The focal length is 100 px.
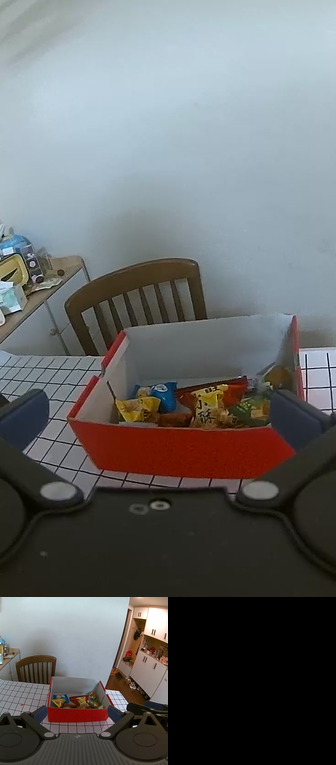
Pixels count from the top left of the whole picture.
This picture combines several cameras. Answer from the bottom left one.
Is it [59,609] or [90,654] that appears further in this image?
[90,654]

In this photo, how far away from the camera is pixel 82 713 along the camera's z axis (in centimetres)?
37.2

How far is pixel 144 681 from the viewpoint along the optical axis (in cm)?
202.9

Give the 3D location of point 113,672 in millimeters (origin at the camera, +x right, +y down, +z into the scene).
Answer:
(909, -269, 2878)

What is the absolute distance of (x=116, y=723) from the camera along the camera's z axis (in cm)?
7.3

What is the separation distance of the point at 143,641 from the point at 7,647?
2.86m

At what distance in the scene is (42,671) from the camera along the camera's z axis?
3.411 ft

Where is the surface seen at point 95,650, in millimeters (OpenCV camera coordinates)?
(148, -393, 1208)

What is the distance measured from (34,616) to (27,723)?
1179 millimetres

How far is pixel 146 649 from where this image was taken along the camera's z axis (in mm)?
1962

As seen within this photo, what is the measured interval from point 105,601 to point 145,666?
1.78m

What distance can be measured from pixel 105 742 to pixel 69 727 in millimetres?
382

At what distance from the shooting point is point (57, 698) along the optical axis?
0.47m

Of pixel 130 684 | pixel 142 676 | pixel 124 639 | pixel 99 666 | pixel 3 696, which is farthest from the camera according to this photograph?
pixel 124 639

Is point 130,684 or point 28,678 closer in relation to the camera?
point 28,678

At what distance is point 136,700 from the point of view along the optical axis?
1993 mm

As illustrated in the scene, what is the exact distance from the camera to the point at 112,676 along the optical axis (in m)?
2.74
